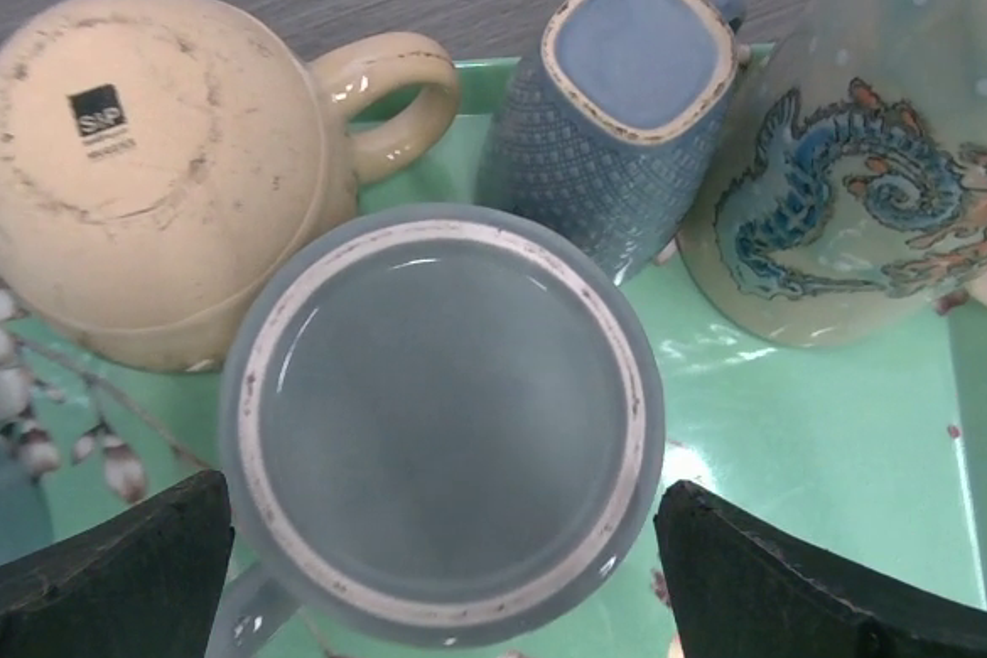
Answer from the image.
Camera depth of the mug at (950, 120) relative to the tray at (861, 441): closer.
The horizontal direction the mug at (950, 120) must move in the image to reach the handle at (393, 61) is left.
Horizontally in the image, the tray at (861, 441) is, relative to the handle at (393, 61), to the right.
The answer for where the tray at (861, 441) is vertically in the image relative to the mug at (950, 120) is down.
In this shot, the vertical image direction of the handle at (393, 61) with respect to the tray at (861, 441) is up.
